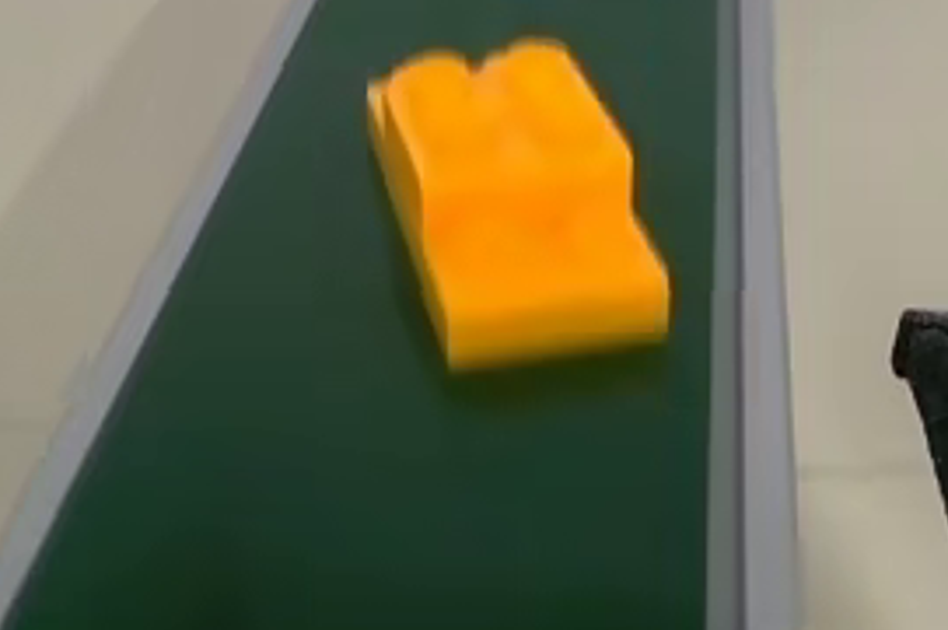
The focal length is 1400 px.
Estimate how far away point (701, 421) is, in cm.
16.7
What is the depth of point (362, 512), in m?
0.161
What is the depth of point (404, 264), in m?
0.193
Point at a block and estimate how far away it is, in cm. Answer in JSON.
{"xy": [515, 197], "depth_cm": 18.2}
